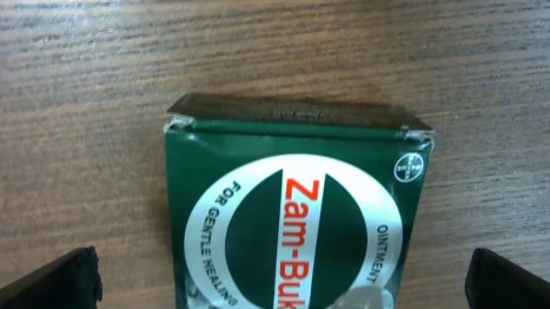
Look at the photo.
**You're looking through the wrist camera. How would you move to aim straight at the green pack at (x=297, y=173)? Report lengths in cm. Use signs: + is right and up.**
+0.4, +2.5

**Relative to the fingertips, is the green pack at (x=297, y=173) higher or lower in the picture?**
higher

